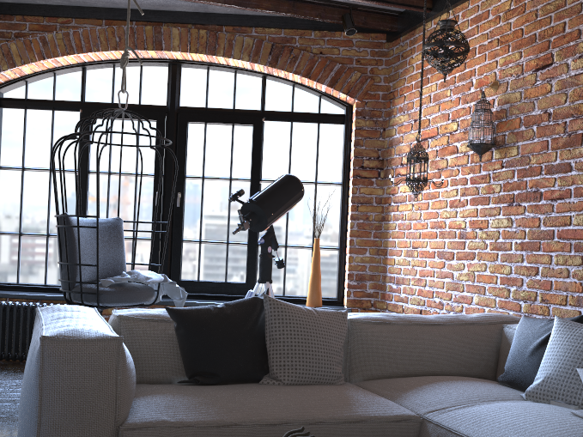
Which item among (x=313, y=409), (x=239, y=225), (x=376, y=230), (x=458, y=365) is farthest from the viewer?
(x=376, y=230)

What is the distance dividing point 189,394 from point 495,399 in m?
1.20

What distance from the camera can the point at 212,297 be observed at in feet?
19.8

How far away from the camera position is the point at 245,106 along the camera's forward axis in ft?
144

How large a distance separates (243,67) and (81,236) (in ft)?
7.52

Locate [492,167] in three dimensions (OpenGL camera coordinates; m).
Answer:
(1.18, 0.30, -4.49)

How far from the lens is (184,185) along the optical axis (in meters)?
6.12

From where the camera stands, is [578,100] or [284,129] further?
[284,129]

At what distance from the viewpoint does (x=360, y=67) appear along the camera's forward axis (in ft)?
19.4

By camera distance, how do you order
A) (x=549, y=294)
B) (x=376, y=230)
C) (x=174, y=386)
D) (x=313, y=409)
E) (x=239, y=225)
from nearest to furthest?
(x=313, y=409) < (x=174, y=386) < (x=549, y=294) < (x=239, y=225) < (x=376, y=230)

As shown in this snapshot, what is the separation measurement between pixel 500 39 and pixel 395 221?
64.3 inches

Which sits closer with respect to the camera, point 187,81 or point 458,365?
point 458,365

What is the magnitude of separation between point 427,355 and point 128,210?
1602 inches

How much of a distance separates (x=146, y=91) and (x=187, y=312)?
4172cm

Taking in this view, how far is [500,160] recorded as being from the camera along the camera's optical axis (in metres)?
4.43

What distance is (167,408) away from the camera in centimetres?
264

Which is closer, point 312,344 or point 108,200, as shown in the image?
point 312,344

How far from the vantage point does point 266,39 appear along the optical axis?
592cm

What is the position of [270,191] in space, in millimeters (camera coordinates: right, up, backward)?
(-142, 174, -5030)

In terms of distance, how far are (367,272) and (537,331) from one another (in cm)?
265

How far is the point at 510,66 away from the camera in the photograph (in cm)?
440

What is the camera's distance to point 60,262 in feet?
14.1

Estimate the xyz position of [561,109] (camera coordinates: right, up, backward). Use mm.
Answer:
(1383, 556, -3934)
